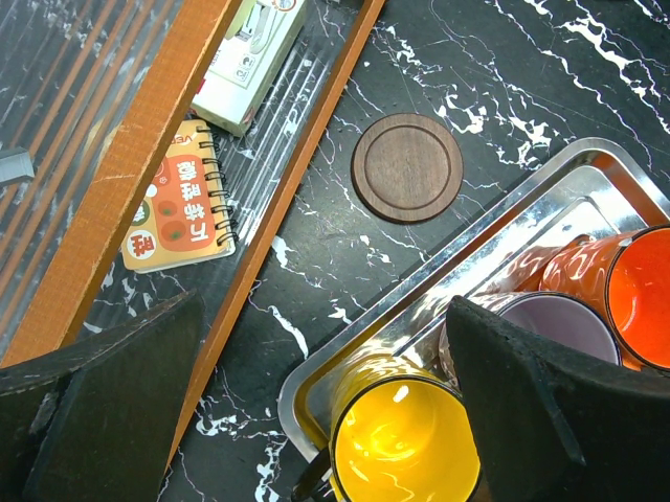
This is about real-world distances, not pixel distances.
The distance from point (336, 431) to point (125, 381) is 16.6 cm.
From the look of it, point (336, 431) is 23.3 cm from the camera.
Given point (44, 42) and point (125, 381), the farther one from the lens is point (44, 42).
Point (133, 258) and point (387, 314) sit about 19.8 cm from each other.
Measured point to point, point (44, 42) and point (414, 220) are 33.0 cm apart.
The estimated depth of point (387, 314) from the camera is 31.7 cm.
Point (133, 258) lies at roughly 30.8 cm from the camera.
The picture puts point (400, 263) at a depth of 32.8 cm.
